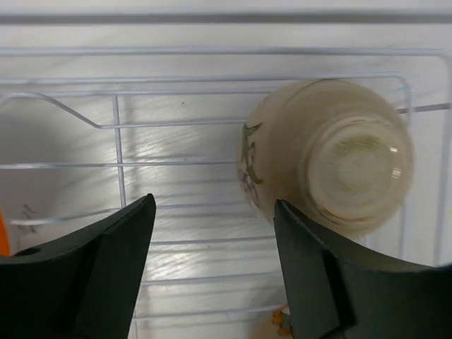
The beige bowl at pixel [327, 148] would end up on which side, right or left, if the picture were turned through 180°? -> left
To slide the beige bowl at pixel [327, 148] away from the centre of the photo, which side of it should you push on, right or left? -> left
